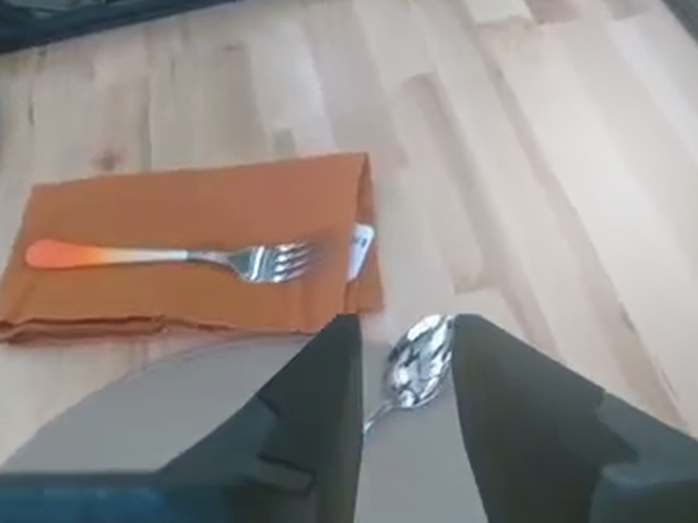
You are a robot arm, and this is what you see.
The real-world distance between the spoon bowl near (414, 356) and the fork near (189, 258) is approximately 0.15 m.
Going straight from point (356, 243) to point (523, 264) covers 0.10 m.
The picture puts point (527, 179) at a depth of 0.40 m.
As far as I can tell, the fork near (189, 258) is 0.38 m from the camera.
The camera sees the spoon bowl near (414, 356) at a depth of 0.34 m.
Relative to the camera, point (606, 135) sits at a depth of 0.41 m.
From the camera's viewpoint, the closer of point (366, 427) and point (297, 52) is point (366, 427).
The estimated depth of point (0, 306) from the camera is 0.37 m.
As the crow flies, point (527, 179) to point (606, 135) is 0.07 m.
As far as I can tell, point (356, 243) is 0.37 m from the camera.
